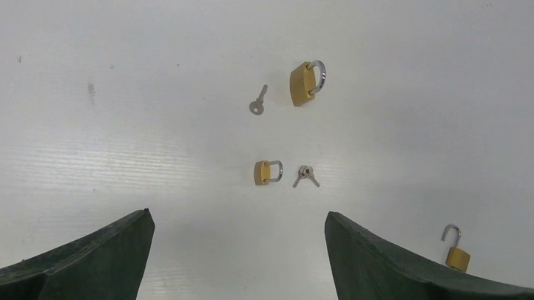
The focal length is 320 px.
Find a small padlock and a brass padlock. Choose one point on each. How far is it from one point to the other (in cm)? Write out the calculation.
Small padlock: pixel (262, 166), depth ≈ 39.2 cm
Brass padlock: pixel (303, 88), depth ≈ 40.4 cm
Gap across the image ≈ 11.3 cm
Depth gap = 40.4 − 39.2 = 1.2 cm
Total distance = √(gap across the image² + depth gap²) = √(11.3² + 1.2²) = 11.4 cm
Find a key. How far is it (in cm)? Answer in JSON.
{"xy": [257, 103], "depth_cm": 42.0}
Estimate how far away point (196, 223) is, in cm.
39.1
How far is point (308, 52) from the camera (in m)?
0.446
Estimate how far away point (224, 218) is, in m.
0.402
